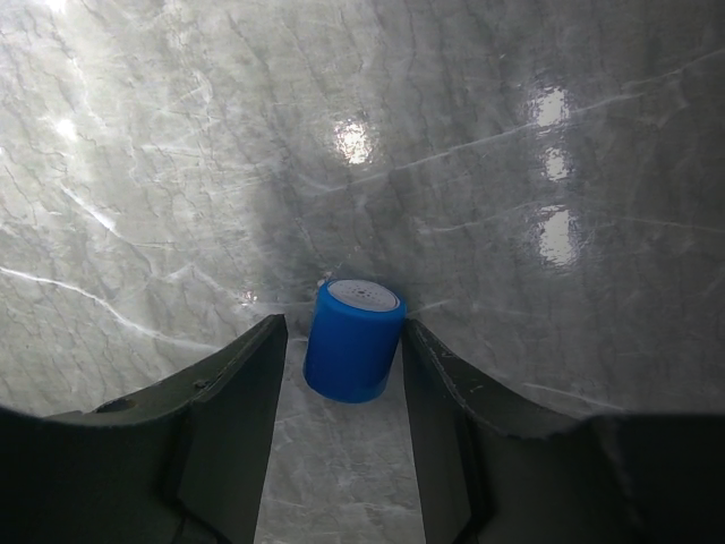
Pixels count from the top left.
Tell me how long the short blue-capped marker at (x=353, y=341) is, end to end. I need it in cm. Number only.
3.8
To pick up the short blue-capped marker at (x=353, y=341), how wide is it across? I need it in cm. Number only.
2.7
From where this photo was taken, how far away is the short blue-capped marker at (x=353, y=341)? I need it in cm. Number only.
12.6
